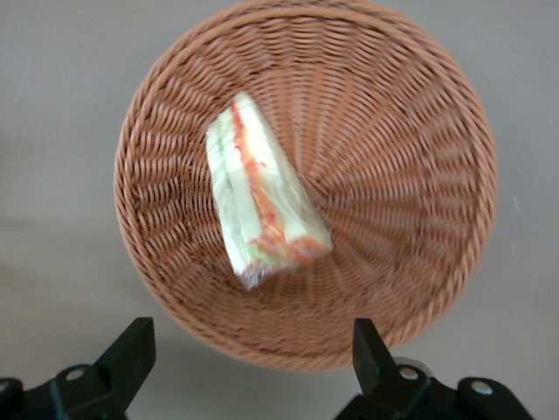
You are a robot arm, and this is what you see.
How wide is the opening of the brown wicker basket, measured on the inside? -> 275 millimeters.
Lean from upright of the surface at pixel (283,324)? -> 29°.
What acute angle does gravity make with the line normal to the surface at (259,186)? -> 52°.
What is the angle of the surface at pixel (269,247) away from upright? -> 73°.
